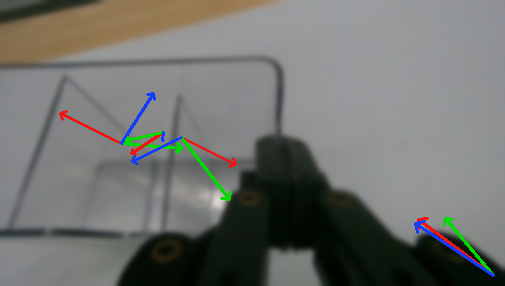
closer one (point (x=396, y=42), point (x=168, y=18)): point (x=396, y=42)
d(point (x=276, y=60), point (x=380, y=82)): 9 cm
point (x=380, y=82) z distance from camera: 21 cm
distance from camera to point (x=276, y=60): 23 cm
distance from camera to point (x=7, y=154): 20 cm
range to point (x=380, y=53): 23 cm
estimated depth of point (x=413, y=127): 20 cm
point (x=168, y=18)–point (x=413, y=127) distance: 26 cm
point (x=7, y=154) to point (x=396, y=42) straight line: 33 cm
